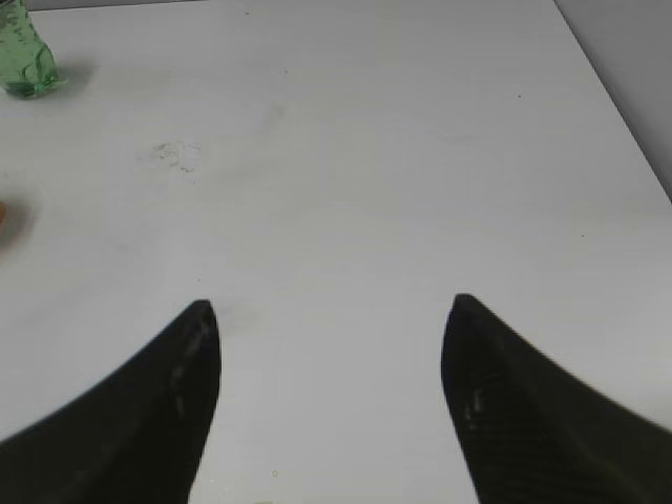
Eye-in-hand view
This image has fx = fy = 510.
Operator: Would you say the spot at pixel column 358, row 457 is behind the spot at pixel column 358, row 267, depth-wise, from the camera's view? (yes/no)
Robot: no
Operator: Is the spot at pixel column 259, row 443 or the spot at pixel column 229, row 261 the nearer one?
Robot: the spot at pixel column 259, row 443
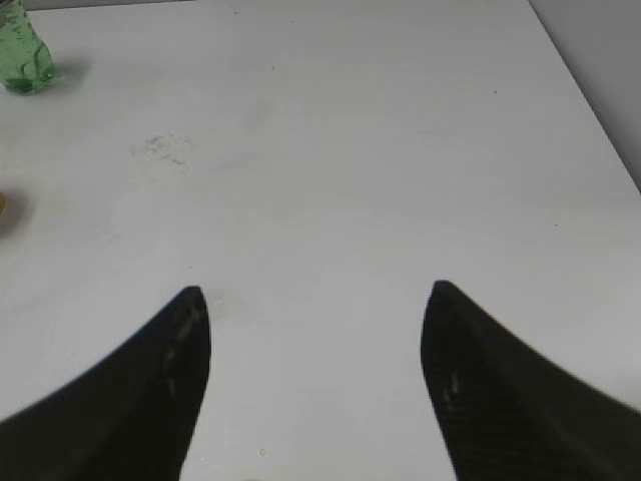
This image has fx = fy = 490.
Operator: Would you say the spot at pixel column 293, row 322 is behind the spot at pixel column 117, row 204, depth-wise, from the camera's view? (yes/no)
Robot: no
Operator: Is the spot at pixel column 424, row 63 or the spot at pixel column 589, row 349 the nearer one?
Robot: the spot at pixel column 589, row 349
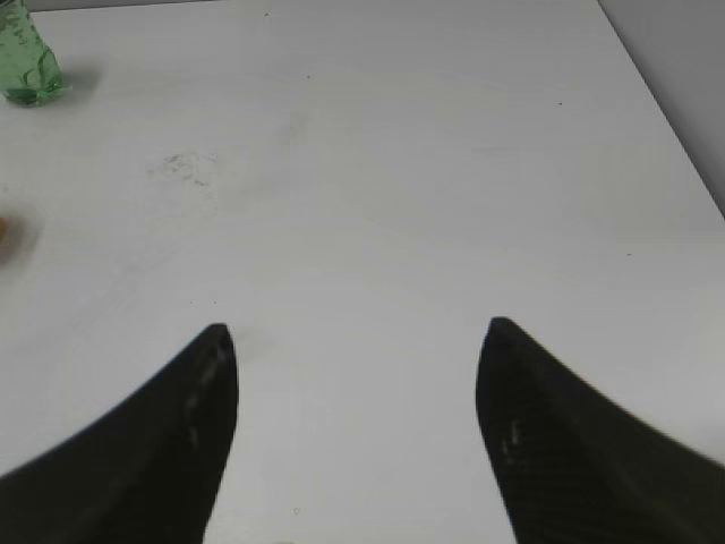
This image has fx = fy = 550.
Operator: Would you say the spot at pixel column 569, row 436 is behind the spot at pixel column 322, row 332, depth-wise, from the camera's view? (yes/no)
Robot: no
